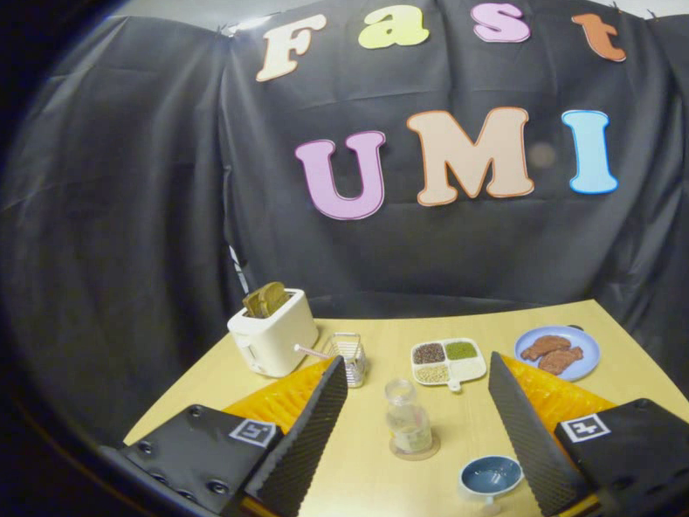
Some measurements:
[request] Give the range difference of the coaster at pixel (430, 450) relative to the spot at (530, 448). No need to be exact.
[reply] Approximately 29 centimetres.
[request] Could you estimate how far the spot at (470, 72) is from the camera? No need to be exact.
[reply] Approximately 61 centimetres.
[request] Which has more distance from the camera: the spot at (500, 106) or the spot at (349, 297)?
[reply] The spot at (349, 297).
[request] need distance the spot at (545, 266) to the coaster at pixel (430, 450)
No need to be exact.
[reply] Approximately 69 centimetres.
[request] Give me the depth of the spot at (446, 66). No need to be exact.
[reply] Approximately 62 centimetres.
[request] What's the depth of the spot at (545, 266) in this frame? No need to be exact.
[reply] Approximately 71 centimetres.
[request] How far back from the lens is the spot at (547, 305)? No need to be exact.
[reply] Approximately 73 centimetres.
